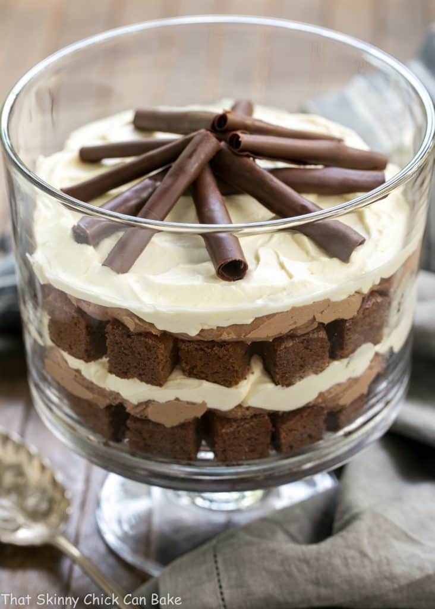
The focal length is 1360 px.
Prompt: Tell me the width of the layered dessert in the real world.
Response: 18.5 centimetres

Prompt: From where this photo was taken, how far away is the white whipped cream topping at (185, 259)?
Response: 66.1 centimetres

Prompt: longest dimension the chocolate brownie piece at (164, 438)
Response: 3.8 centimetres

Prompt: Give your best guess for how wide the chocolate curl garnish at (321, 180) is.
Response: 1.3 centimetres

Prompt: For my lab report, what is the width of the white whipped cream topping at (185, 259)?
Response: 18.1 centimetres

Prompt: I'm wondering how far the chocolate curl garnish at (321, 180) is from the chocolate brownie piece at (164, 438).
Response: 15.7 centimetres

